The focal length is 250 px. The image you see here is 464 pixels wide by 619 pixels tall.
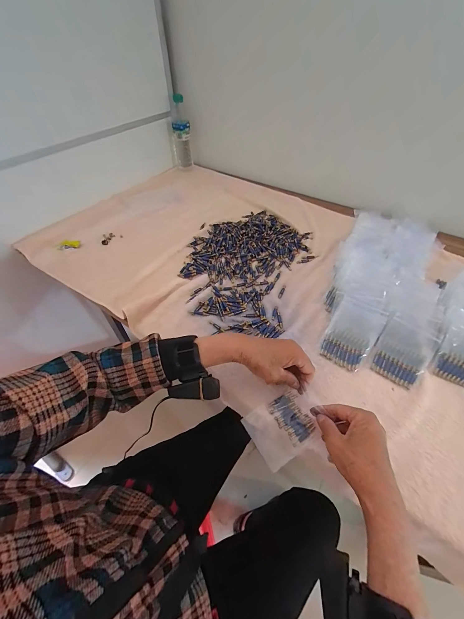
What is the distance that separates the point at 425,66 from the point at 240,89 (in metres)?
0.744

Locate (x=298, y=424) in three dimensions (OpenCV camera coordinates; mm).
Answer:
(96, 165, 358)

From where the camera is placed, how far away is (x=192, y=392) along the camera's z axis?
0.352 metres

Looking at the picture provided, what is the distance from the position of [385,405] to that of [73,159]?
3.019 feet

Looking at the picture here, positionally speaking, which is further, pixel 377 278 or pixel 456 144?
pixel 456 144

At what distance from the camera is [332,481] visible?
83.0 centimetres

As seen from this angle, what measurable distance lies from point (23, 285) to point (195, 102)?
813 mm

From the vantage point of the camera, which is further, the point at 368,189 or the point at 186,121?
the point at 368,189

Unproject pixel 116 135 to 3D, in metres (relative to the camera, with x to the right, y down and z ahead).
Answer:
(-0.345, -0.518, 0.737)

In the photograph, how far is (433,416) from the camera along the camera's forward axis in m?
0.369

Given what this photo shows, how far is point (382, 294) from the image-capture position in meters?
0.451

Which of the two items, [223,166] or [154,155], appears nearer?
[154,155]

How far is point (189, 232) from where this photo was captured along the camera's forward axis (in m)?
0.675

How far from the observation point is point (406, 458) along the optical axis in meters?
0.332

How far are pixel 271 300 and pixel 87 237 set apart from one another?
20.62 inches

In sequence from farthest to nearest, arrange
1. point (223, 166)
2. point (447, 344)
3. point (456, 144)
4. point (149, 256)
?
1. point (456, 144)
2. point (223, 166)
3. point (149, 256)
4. point (447, 344)

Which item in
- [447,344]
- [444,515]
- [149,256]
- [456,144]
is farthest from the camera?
[456,144]

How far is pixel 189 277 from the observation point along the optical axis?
22.15 inches

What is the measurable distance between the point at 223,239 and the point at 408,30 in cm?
91.1

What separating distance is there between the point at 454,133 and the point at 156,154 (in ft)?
4.360

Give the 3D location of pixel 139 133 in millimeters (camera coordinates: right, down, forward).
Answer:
(-303, -576, 811)

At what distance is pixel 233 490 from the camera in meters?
0.929

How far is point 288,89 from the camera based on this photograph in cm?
79.7
